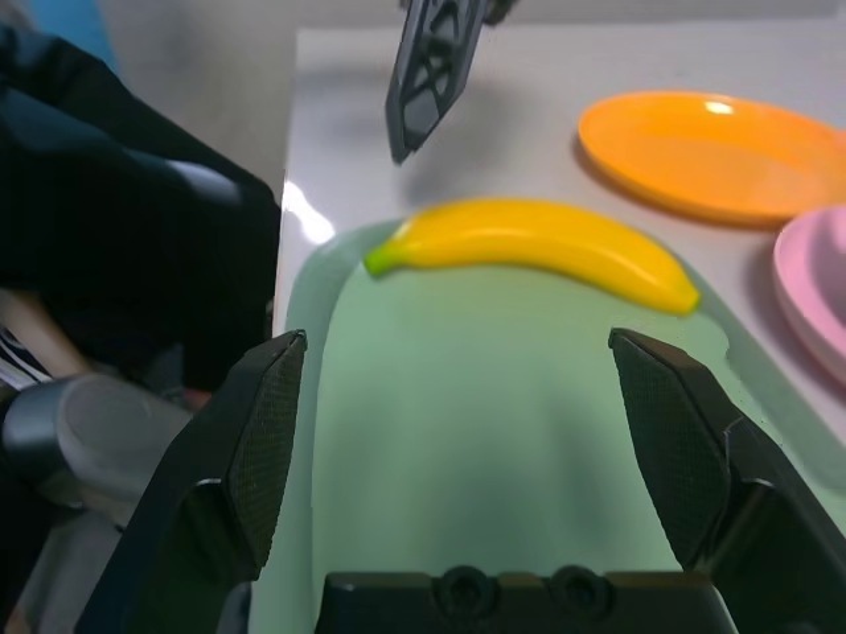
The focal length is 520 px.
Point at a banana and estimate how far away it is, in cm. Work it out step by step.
Location: (536, 247)
Edges: (396, 229), (681, 266)
Span in pixels = √((681 - 396)² + (266 - 229)²) = 287 px
True span ≈ 14.4 cm
Depth = focal length · true span / span in pixels = 520 · 14.4 / 287 = 26.1 cm
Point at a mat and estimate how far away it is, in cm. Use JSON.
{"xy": [491, 436], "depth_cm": 20.2}
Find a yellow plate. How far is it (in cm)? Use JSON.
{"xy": [706, 152], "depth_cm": 38.2}
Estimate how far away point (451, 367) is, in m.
0.228
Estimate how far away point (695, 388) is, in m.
0.094
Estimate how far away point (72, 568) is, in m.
0.351
